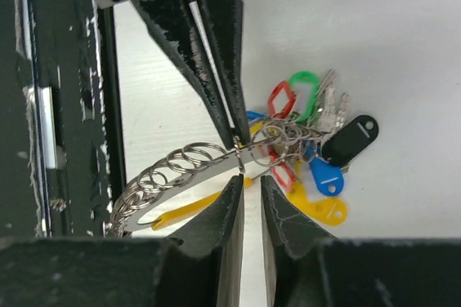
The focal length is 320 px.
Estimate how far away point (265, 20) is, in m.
0.25
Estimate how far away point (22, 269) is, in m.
0.03
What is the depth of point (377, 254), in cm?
3.3
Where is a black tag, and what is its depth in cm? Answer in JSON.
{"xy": [359, 134], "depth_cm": 23.5}
